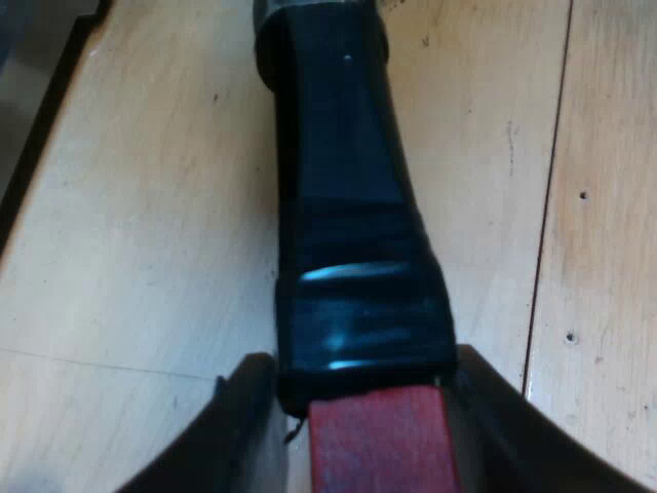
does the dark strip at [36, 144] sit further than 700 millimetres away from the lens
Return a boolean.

false

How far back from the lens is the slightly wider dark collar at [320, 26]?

The slightly wider dark collar at [320, 26] lies at roughly 121 millimetres from the camera.

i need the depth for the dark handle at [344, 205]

The camera depth at the dark handle at [344, 205] is 105 millimetres.

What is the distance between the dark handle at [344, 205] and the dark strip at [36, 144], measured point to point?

The actual distance between the dark handle at [344, 205] and the dark strip at [36, 144] is close to 271 millimetres.

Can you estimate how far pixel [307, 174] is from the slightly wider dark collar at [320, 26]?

A straight line from the slightly wider dark collar at [320, 26] to pixel [307, 174] would be 33 millimetres long.

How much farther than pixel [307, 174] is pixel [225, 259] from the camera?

Seen from the camera, pixel [225, 259] lies further off than pixel [307, 174] by about 189 millimetres.

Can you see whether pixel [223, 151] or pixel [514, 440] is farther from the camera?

Of pixel [223, 151] and pixel [514, 440], the one with the larger depth is pixel [223, 151].

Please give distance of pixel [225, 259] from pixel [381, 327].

Between pixel [225, 259] and pixel [381, 327], the distance is 207 millimetres.

